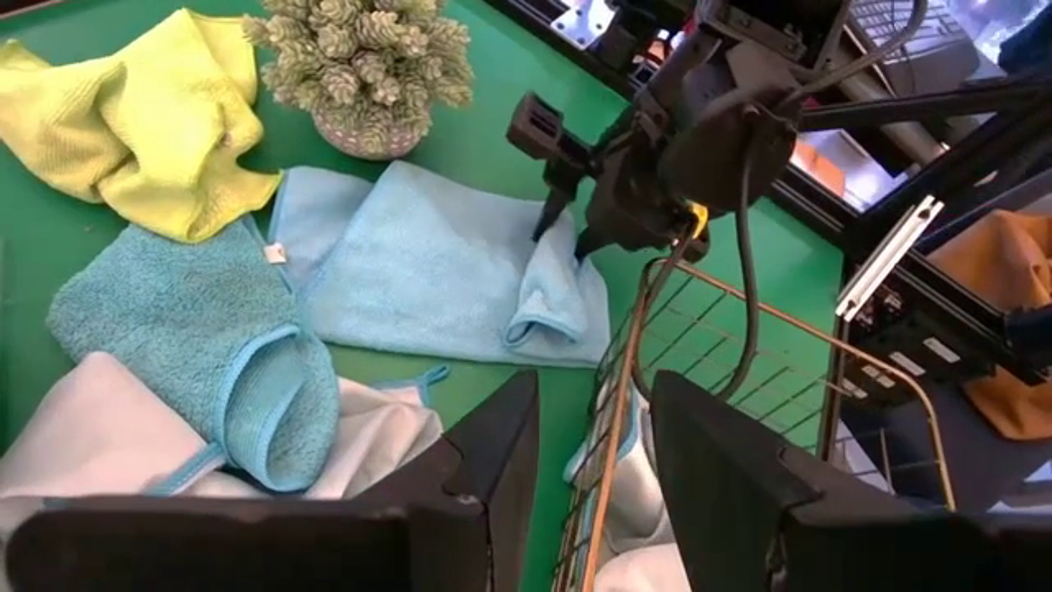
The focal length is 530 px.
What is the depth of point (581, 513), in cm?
32.9
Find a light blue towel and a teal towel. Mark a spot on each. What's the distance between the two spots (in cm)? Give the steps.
Light blue towel: pixel (428, 263), depth ≈ 38.0 cm
Teal towel: pixel (165, 311), depth ≈ 30.1 cm
Difference across the image ≈ 14.0 cm
Depth difference = 38.0 - 30.1 = 7.9 cm
Total distance = √(difference across the image² + depth difference²) = √(14.0² + 7.9²) = 16.1 cm
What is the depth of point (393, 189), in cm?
39.0
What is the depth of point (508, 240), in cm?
42.9
